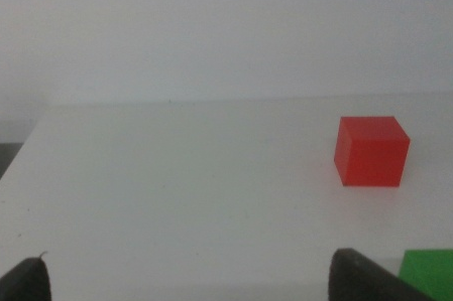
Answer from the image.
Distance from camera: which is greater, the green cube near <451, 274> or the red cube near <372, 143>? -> the red cube
